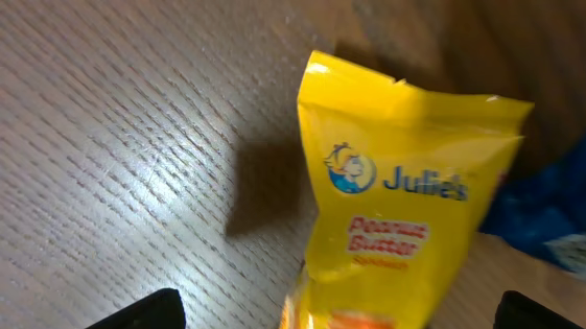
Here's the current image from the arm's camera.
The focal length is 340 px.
Compute the lateral displacement of the blue packet at (581, 215) from the center of the fingertips. Reply in plain English.
It's 6.7cm right.

How much do I need to move up or down, in my own frame, to center the gripper on the blue packet at (581, 215)? Reply in plain English.
Just 2.6cm up.

how far do the fingers have to go forward to get to the blue packet at (581, 215)
Reply in plain English.
0.7cm from the fingertips.

